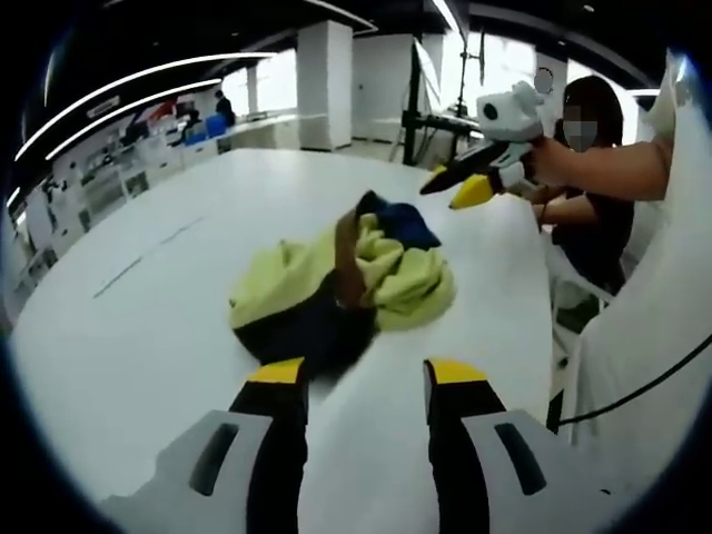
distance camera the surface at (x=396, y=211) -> 0.258 m
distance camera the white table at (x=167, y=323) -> 0.185 m
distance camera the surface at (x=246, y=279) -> 0.196 m
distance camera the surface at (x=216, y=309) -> 0.208 m
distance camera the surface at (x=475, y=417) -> 0.062 m
